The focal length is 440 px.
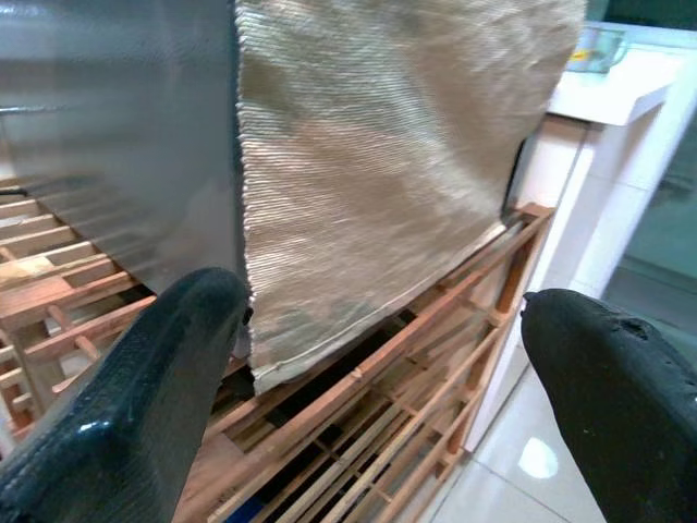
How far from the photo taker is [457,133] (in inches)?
11.88

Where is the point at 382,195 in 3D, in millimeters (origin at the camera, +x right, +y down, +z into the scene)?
(22, -35, 256)

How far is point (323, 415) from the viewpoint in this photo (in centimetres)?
28.1

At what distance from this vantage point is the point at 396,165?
0.829ft

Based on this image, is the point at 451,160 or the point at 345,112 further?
the point at 451,160

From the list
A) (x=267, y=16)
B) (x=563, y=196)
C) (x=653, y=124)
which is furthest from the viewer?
(x=653, y=124)

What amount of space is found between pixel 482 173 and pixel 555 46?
11.8 centimetres

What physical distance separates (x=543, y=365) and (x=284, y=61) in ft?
0.478

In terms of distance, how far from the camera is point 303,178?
20.6cm

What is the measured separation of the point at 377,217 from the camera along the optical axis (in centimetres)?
26.3

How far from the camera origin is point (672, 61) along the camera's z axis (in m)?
0.888

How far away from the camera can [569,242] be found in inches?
29.46

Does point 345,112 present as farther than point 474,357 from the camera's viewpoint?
No

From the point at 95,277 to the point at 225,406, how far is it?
0.194 m

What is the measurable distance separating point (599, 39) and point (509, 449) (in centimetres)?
87.8

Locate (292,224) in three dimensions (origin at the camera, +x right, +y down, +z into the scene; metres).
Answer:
(-0.026, -0.015, 0.215)

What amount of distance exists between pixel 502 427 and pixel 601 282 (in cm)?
43.5

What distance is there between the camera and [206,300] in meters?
0.083

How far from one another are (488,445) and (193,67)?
1013mm

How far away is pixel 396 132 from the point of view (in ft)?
0.789

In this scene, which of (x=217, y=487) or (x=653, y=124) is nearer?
(x=217, y=487)

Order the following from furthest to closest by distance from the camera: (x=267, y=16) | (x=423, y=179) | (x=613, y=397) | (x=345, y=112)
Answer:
(x=423, y=179) → (x=345, y=112) → (x=267, y=16) → (x=613, y=397)

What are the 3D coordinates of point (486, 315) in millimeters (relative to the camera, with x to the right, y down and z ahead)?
(232, 99, 721)
